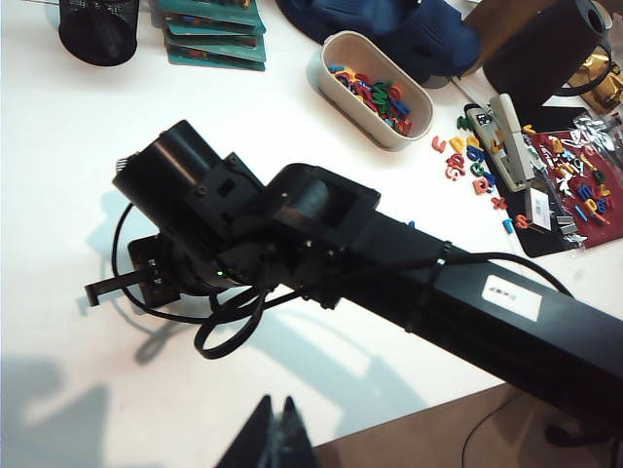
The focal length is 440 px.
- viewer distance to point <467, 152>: 73 centimetres
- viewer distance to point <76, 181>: 46 centimetres
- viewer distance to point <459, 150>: 72 centimetres
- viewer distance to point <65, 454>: 37 centimetres
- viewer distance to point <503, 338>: 21 centimetres
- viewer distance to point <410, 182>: 66 centimetres
